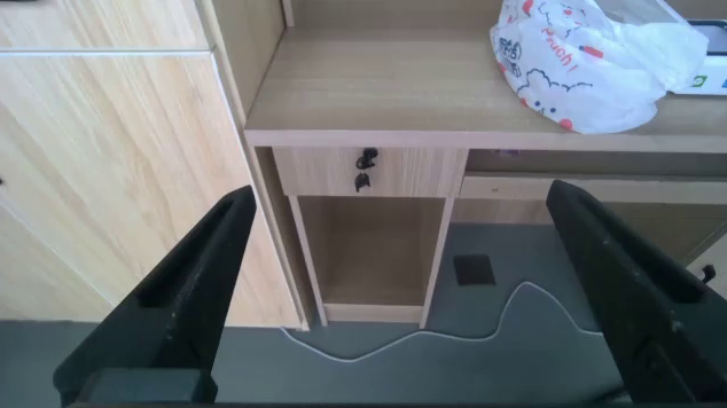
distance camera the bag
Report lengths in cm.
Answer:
48.9 cm
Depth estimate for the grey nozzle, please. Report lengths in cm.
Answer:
grey nozzle not visible
